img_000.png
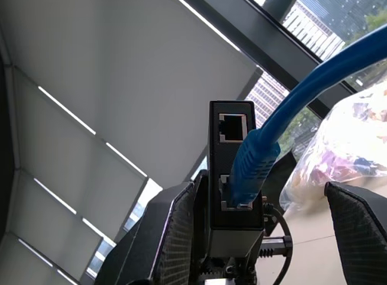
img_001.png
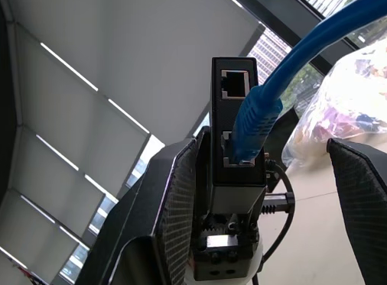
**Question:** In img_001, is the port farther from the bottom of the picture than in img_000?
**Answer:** yes

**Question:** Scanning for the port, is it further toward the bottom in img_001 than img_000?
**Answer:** no

